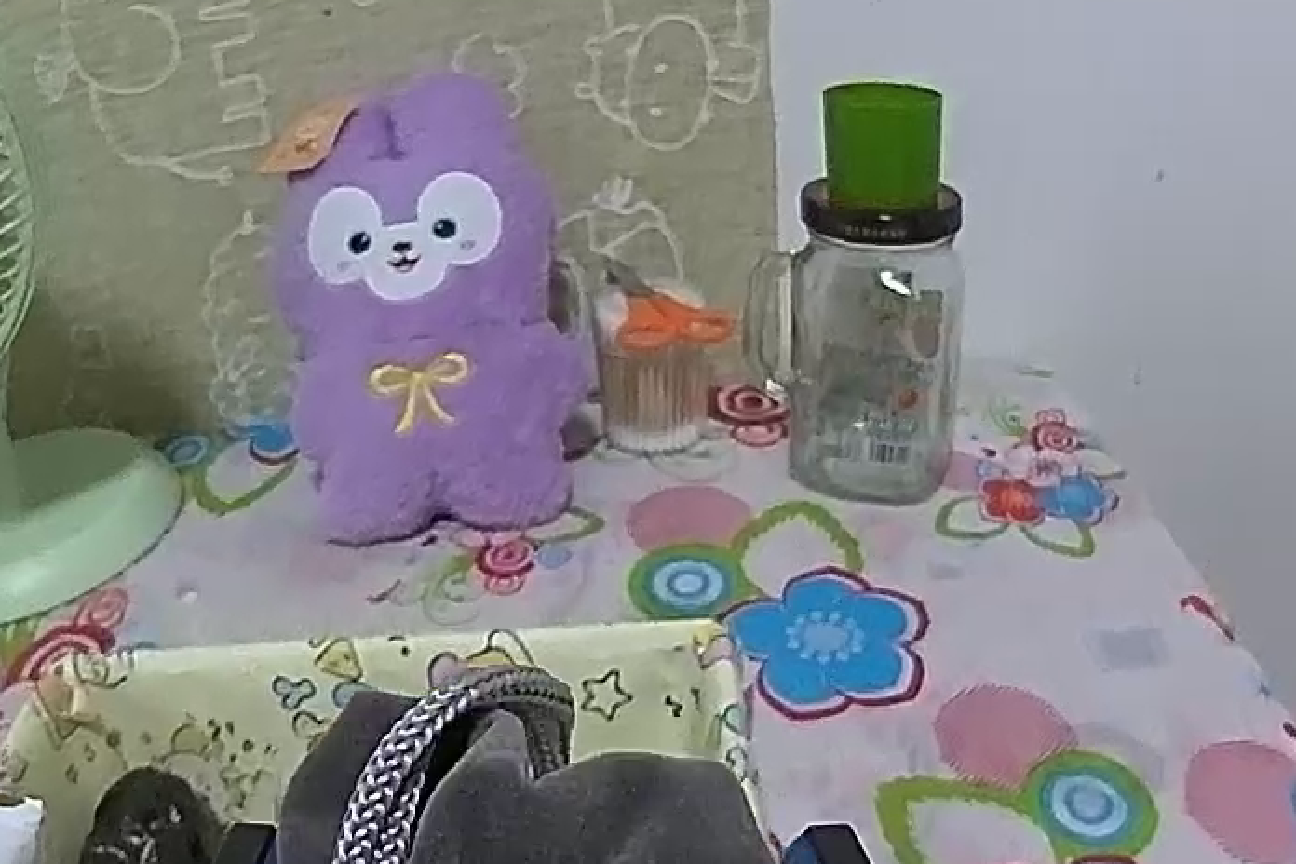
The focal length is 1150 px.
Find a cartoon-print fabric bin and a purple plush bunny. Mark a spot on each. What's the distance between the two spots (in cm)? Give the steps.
Cartoon-print fabric bin: at (231, 719), depth: about 31.8 cm
Purple plush bunny: at (438, 375), depth: about 50.4 cm
Offset across the image: about 13.5 cm
Depth offset = 50.4 - 31.8 = 18.6 cm
Total distance = sqrt(offset across the image^2 + depth offset^2) = sqrt(13.5^2 + 18.6^2) = 23.0 cm
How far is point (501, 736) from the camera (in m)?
0.104
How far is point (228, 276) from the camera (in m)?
0.613
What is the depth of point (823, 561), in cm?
48.9
